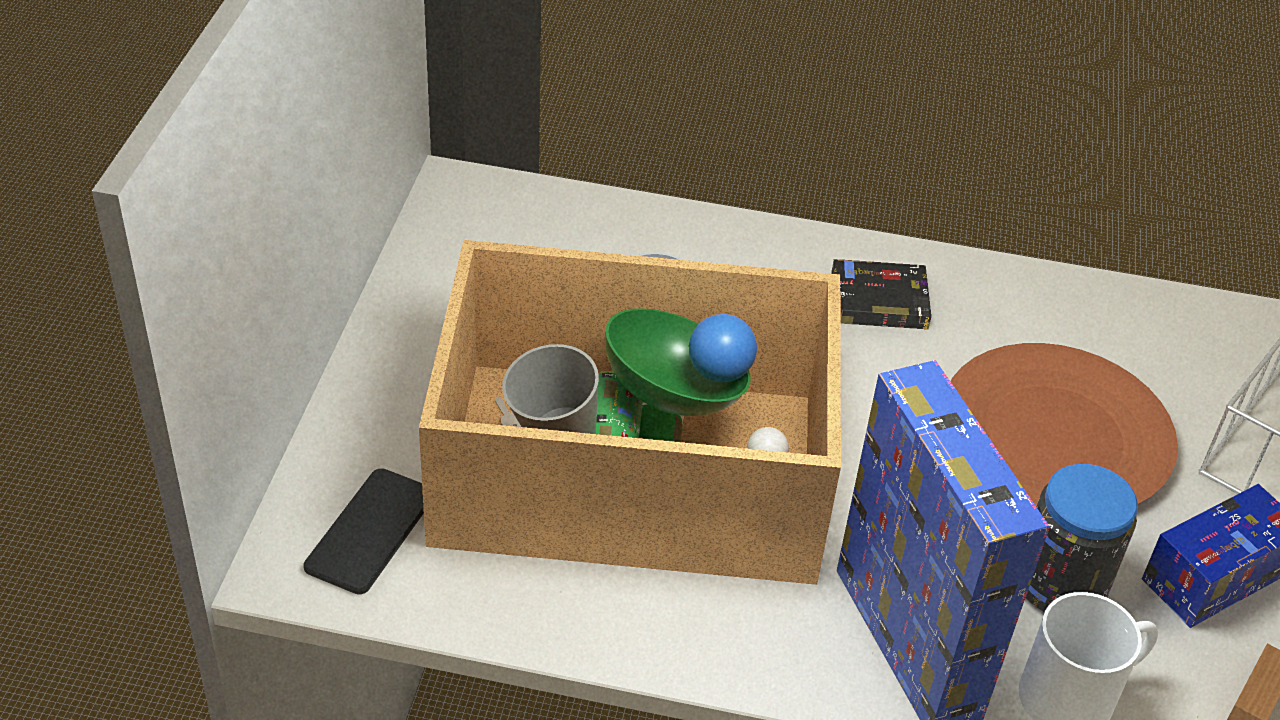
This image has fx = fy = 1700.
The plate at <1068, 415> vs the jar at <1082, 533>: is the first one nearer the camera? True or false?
false
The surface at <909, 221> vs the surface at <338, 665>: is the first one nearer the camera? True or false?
false
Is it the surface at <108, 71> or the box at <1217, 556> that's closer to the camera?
box at <1217, 556>
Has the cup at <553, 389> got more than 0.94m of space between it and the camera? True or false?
true
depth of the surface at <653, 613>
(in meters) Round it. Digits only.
1.6
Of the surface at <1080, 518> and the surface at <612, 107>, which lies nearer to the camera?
surface at <1080, 518>
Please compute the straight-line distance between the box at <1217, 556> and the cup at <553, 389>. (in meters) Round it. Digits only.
0.6
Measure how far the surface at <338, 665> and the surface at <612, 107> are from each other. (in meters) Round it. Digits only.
1.8
